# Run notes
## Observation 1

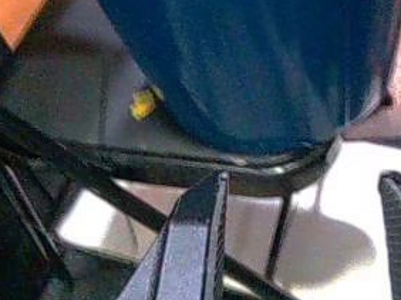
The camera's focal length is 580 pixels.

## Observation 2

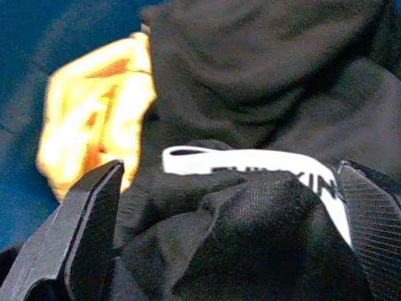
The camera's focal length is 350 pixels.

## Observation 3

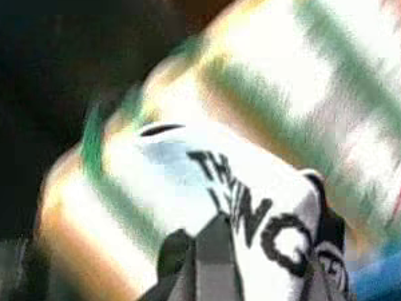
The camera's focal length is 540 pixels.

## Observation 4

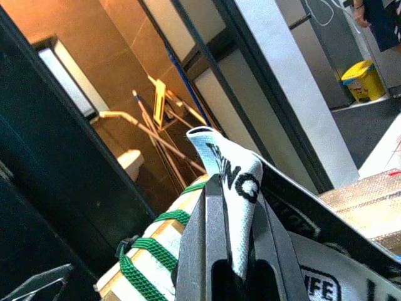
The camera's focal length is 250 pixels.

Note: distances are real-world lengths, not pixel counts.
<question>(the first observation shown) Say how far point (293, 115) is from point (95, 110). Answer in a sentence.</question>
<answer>I get 21.4 cm.</answer>
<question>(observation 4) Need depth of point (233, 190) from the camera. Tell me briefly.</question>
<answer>7.3 cm, roughly.</answer>
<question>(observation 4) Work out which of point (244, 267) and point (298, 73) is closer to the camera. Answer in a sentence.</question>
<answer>Point (244, 267) is nearer the lens.</answer>
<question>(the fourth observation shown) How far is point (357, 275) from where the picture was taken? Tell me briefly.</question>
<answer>Around 10.7 cm.</answer>
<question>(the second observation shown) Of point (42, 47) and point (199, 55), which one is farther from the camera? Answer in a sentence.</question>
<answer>Point (42, 47) is farther.</answer>
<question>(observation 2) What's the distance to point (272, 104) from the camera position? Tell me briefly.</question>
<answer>Looks like 18.7 cm.</answer>
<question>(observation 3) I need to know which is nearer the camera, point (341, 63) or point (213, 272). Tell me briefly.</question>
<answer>point (213, 272)</answer>
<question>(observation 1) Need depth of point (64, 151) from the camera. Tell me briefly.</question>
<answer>Close to 52.7 cm.</answer>
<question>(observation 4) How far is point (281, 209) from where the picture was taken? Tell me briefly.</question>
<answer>10.5 cm.</answer>
